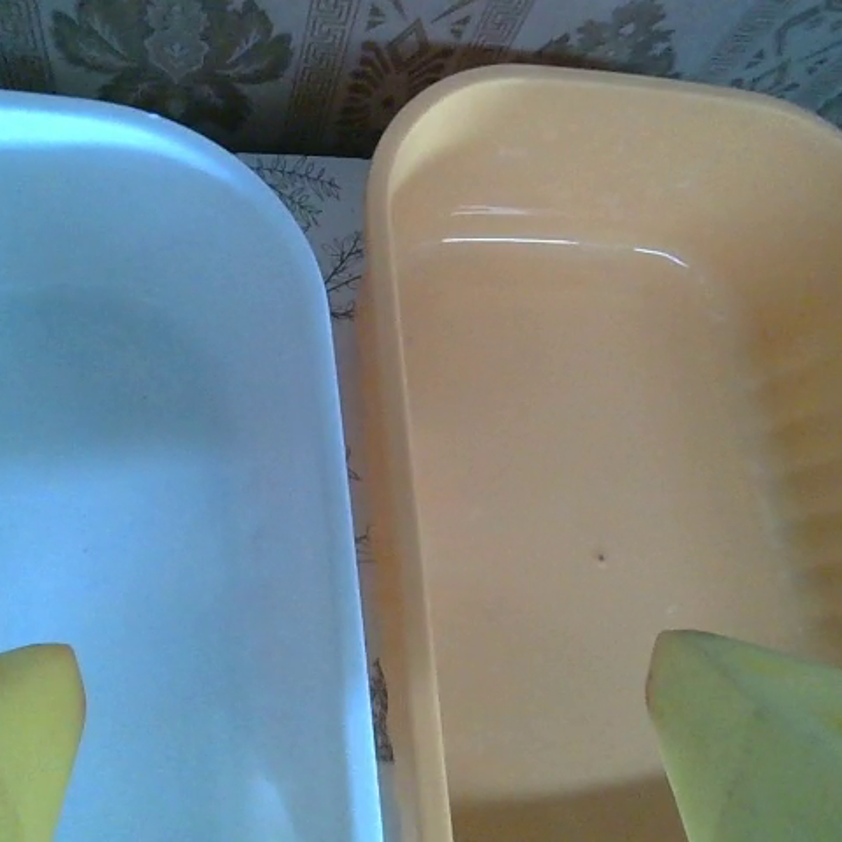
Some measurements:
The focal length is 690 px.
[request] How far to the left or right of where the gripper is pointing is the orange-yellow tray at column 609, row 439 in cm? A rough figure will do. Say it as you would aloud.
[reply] eight centimetres to the right
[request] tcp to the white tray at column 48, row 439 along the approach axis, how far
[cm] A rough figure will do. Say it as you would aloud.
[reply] nine centimetres
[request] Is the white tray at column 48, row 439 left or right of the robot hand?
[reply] left
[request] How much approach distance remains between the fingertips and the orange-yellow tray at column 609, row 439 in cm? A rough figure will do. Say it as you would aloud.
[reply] thirteen centimetres
